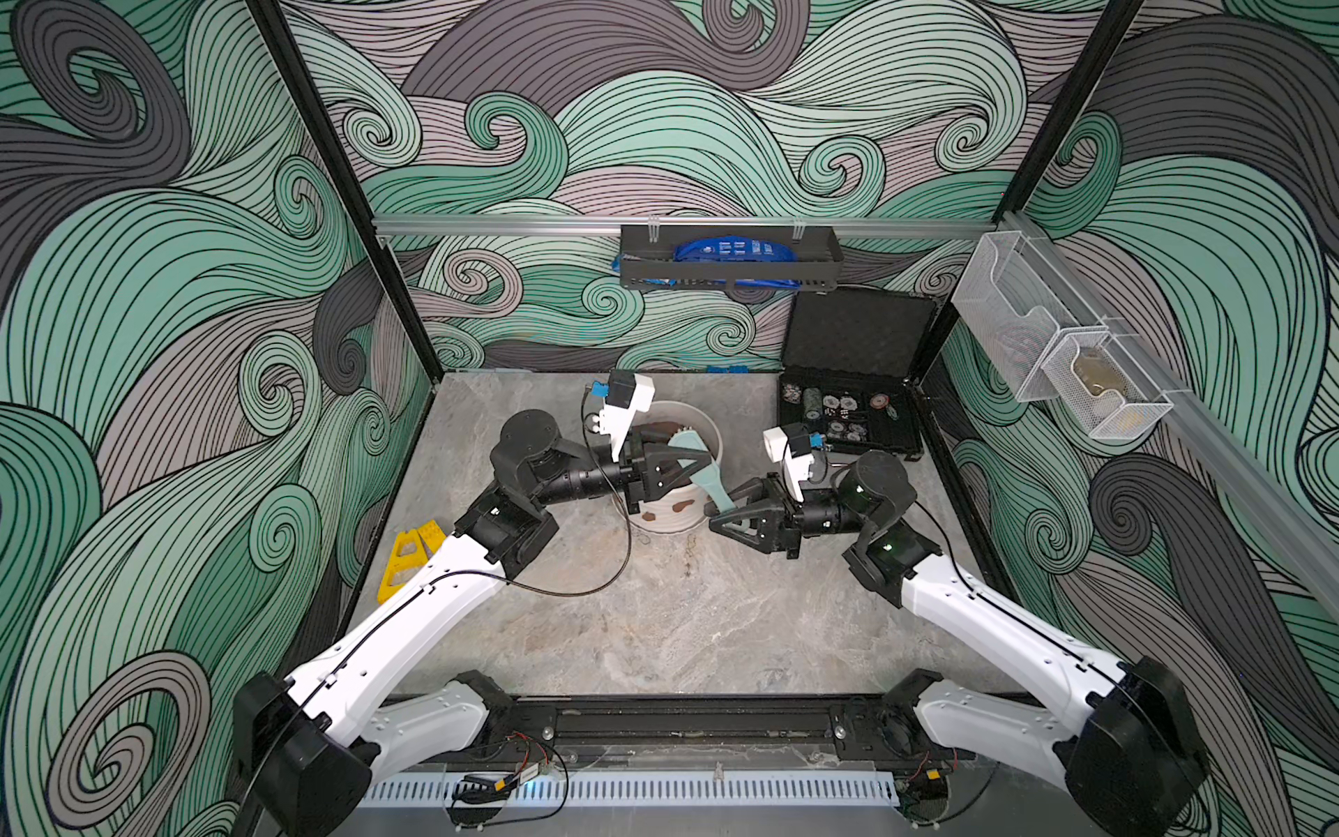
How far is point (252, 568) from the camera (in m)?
0.706
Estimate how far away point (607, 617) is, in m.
0.858
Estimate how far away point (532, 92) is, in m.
0.816
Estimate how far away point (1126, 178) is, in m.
0.729
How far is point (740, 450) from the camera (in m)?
1.088
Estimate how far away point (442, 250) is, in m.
1.028
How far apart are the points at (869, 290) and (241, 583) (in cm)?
120.4
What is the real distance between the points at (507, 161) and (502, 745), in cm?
93.6
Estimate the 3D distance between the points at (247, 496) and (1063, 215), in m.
1.319
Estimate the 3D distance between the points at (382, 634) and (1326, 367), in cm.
94.3
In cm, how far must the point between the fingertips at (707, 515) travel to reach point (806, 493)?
12.0
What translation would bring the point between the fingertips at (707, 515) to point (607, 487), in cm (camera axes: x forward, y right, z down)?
-6.4, -11.5, -4.3
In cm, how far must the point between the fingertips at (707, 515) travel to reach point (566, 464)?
19.1
